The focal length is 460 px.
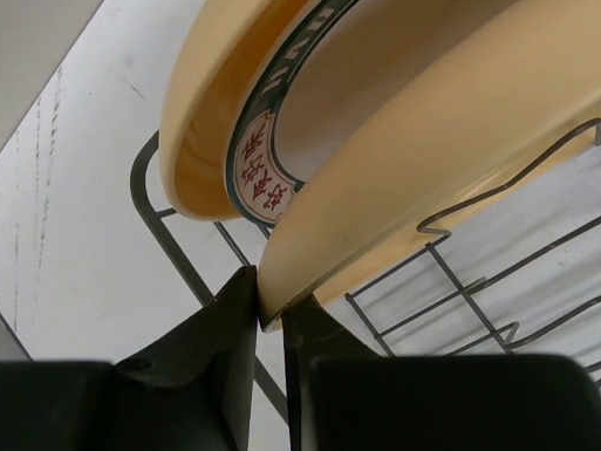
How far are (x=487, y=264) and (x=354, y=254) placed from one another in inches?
8.25

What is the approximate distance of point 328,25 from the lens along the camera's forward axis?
0.418 feet

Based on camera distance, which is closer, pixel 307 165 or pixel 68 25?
pixel 307 165

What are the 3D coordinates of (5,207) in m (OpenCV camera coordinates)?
(-0.284, -0.017, 0.429)

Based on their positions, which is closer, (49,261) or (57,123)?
(57,123)

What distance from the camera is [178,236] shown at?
0.361 meters

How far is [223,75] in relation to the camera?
113mm

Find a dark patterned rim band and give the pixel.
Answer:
(261, 159)

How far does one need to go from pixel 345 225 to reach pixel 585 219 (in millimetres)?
217

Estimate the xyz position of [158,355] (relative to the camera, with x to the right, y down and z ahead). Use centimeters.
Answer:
(-2.5, 2.3, 7.9)

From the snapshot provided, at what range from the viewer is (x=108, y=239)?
38.9cm

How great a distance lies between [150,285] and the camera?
383 mm

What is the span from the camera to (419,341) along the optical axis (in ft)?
1.008

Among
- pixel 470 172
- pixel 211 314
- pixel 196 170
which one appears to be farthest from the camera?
pixel 196 170

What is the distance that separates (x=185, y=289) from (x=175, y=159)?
262 millimetres

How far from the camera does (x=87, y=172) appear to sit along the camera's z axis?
0.382 metres

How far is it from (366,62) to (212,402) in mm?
129

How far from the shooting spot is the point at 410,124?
0.283 feet
